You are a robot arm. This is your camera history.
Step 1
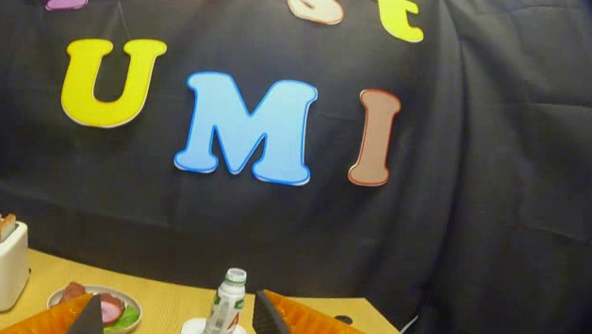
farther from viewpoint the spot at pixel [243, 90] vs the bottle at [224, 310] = the spot at pixel [243, 90]
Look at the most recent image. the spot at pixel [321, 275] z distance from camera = 82.6 cm
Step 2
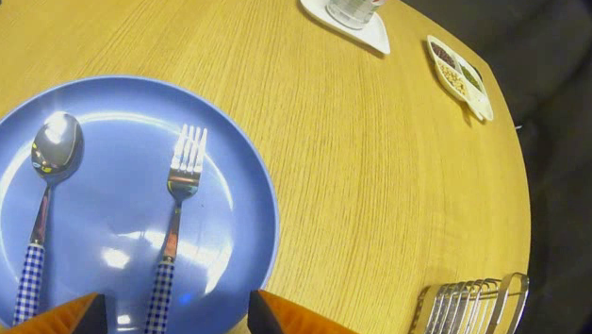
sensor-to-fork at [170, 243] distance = 17.3 cm
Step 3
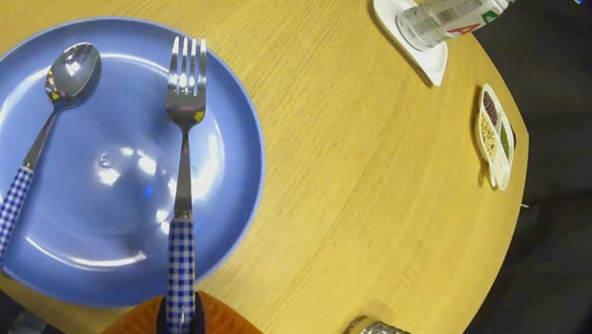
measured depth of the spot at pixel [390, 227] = 30.3 cm
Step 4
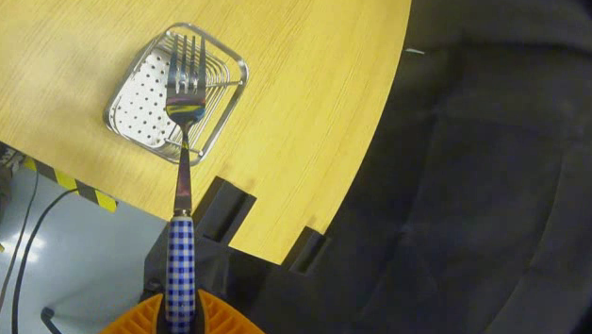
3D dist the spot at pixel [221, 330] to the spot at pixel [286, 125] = 32.0 cm
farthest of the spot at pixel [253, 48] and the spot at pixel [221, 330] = the spot at pixel [253, 48]
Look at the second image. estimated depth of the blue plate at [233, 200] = 20.5 cm
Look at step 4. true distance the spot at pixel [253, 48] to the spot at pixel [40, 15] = 23.7 cm
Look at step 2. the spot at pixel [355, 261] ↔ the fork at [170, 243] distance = 15.2 cm
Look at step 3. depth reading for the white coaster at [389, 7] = 35.7 cm
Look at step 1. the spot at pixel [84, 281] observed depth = 58.7 cm
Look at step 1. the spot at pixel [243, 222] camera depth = 77.2 cm
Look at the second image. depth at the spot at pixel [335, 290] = 22.6 cm
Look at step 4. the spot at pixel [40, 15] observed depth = 18.0 cm
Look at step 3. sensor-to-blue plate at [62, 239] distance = 15.3 cm
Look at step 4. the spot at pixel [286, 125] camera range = 39.0 cm
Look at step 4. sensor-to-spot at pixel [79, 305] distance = 92.0 cm
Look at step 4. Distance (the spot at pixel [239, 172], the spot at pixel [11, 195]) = 97.1 cm
